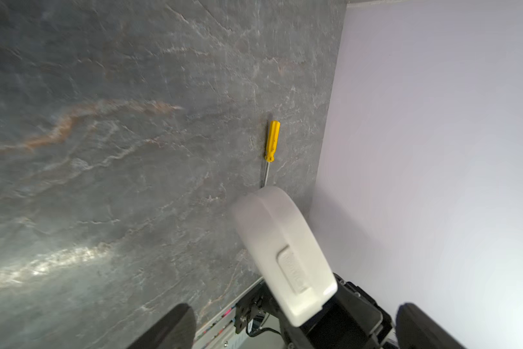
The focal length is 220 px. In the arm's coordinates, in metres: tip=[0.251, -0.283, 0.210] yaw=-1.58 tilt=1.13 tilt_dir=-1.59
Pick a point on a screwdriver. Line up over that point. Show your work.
Screwdriver: at (274, 124)
Where the gripper would land: (67, 211)
Error right in the picture ≈ 0.283 m
Error up in the picture ≈ 0.011 m
Picture right, in the arm's axes = (cos(yaw), sin(yaw)) = (cos(-1.58), sin(-1.58)) = (-0.009, -1.000)
Picture up, in the arm's axes = (-sin(yaw), cos(yaw)) = (1.000, -0.009)
Move = error right × picture right + error up × picture up = 0.283 × (-0.009, -1.000) + 0.011 × (1.000, -0.009) = (0.008, -0.283) m
Target = tip + move = (0.251, -0.283) + (0.008, -0.283) = (0.259, -0.566) m
Length of the move = √(0.008² + (-0.283)²) = 0.283 m
Lined up already (within 0.02 m)? 0.283 ≥ 0.02, so no
